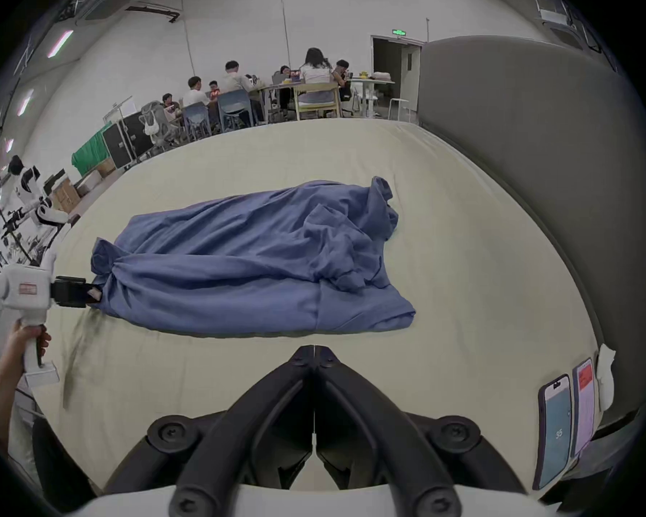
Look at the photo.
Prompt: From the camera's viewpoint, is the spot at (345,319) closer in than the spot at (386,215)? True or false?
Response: True.

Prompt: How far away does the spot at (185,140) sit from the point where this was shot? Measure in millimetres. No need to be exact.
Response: Around 2930 mm.

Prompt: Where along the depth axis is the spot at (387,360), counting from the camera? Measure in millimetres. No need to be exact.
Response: Around 188 mm.

